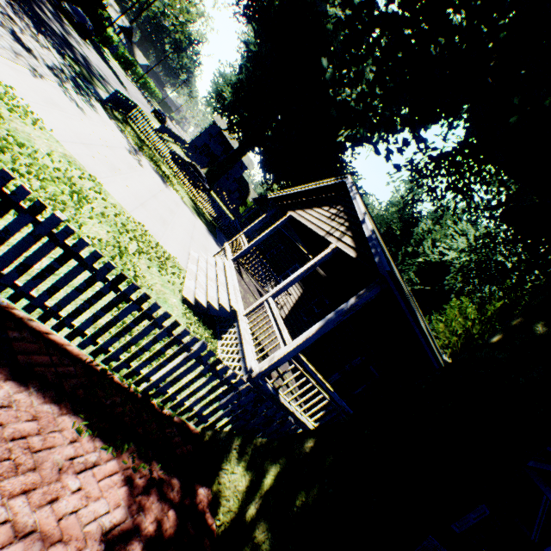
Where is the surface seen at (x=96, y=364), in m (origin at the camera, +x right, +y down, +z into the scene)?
(-2.55, 1.27, 3.94)

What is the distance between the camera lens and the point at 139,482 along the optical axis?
3.39 meters

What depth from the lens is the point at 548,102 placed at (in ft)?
26.5

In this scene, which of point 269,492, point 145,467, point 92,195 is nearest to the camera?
point 145,467

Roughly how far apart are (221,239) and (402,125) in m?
17.0

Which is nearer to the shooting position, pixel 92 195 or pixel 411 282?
pixel 92 195

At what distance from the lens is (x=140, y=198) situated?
10.8 m

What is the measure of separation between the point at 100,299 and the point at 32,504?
2.09m

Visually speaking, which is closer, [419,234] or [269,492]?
[269,492]

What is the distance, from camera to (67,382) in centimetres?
342

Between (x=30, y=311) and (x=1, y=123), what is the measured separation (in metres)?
4.94

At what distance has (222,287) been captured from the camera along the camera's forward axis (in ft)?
30.9

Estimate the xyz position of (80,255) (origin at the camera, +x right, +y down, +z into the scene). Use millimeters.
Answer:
(-2396, -249, 3385)

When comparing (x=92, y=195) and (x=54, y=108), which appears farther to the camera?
(x=54, y=108)

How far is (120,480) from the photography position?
10.5 feet

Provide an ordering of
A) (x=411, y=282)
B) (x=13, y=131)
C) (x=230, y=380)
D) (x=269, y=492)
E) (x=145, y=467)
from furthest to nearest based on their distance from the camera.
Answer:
(x=411, y=282), (x=13, y=131), (x=230, y=380), (x=269, y=492), (x=145, y=467)

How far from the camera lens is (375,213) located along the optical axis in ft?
175

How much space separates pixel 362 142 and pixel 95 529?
21.9ft

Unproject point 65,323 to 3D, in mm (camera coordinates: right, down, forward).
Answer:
(-2766, 630, 3635)

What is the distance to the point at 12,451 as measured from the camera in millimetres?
2541

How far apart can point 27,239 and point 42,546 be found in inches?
117

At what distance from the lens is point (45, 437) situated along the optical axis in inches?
112

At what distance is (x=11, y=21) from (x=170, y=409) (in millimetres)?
16516
